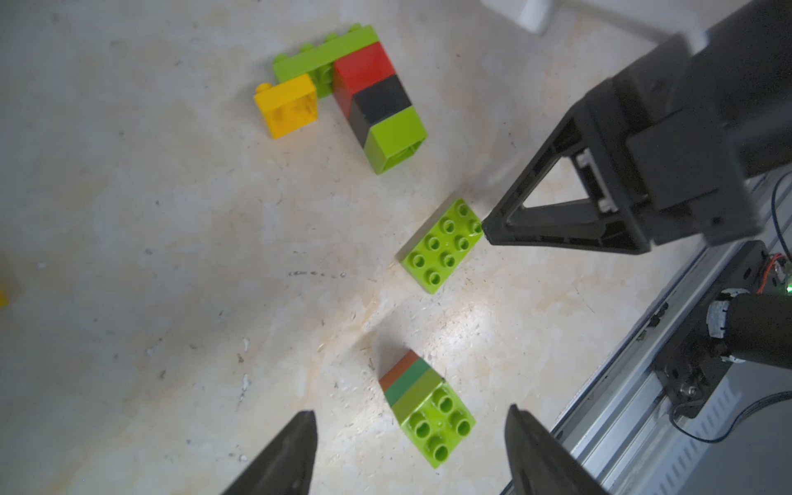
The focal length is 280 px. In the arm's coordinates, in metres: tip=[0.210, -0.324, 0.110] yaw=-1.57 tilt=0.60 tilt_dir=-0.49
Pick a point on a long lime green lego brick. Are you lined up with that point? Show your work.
Long lime green lego brick: pixel (433, 260)
Going straight down, the gripper lands at: (362, 350)
Gap right in the image ~ 0.048 m
Gap up in the image ~ 0.057 m
Image right, in the arm's axes = (cos(yaw), sin(yaw)) = (cos(-1.57), sin(-1.57)) = (0.001, -1.000)
Image up, in the arm's axes = (-sin(yaw), cos(yaw)) = (1.000, 0.001)
Move = gap right * image right + gap up * image up = 0.048 * (0.001, -1.000) + 0.057 * (1.000, 0.001) = (0.057, -0.048) m
Goal = tip + move = (0.210, -0.324) + (0.057, -0.048) = (0.267, -0.372) m
Distance to move = sqrt(0.057**2 + (-0.048)**2) = 0.075 m
Lined up (within 0.02 m)? 0.075 >= 0.02, so no
